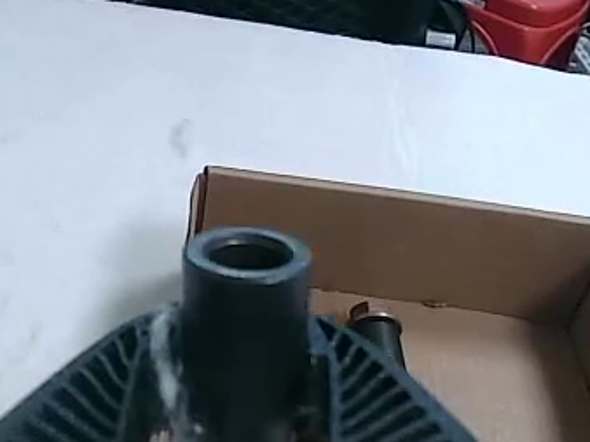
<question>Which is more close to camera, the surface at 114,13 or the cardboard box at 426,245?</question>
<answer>cardboard box at 426,245</answer>
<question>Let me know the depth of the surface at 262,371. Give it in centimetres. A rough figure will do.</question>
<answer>12</answer>
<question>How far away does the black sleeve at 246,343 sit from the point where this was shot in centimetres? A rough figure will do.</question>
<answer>12</answer>
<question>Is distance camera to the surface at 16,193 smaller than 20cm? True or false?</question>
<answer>False</answer>
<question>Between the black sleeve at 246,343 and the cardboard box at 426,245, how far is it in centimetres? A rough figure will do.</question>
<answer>19</answer>
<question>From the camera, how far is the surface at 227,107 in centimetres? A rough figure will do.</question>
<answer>40</answer>
